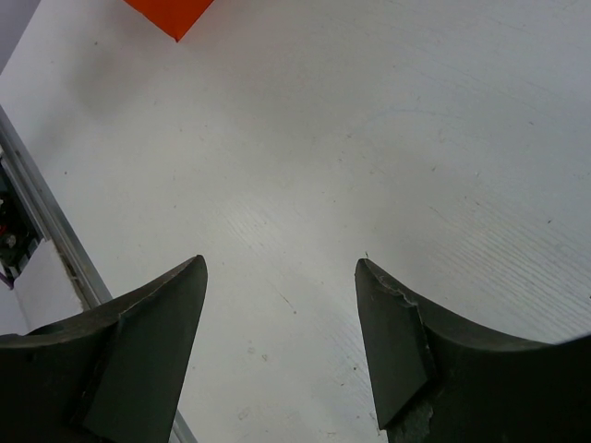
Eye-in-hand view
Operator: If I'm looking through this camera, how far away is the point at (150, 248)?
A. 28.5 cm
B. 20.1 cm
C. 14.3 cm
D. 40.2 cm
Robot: D.
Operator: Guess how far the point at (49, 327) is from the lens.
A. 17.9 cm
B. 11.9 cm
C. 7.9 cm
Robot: C.
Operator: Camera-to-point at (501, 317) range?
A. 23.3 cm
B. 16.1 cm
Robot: A.
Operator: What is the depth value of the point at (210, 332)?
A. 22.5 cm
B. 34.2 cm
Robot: B.
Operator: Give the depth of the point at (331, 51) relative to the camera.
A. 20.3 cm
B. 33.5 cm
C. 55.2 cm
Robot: B.
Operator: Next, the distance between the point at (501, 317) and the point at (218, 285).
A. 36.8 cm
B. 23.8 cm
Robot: B.
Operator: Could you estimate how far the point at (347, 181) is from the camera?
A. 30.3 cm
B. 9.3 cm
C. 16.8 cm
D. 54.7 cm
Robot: A.
